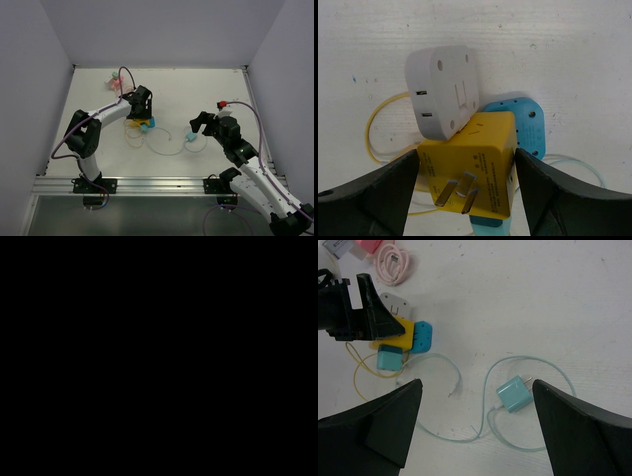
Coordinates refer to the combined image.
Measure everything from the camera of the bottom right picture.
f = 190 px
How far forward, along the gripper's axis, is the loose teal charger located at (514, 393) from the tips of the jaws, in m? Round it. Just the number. 0.06
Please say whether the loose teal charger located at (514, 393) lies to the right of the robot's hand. Yes
